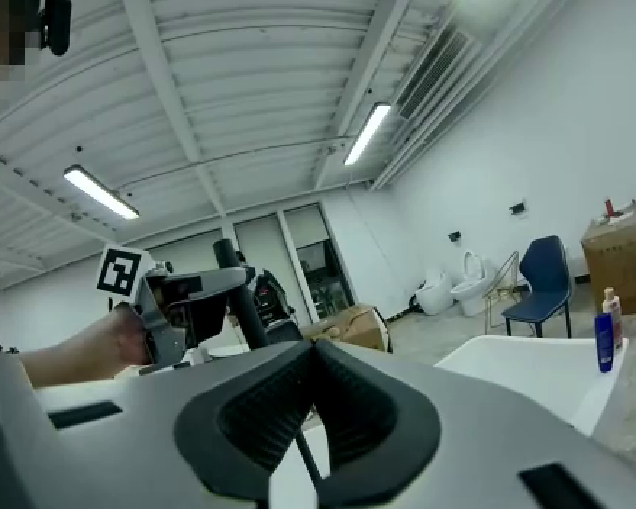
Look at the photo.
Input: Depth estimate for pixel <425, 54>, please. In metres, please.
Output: 1.384
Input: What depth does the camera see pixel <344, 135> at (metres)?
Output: 2.403
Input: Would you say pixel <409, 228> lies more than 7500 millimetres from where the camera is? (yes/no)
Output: No
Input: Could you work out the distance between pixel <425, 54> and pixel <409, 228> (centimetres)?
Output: 306.4
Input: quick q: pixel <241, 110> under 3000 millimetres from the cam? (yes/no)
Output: Yes
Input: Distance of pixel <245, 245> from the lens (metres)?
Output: 3.615
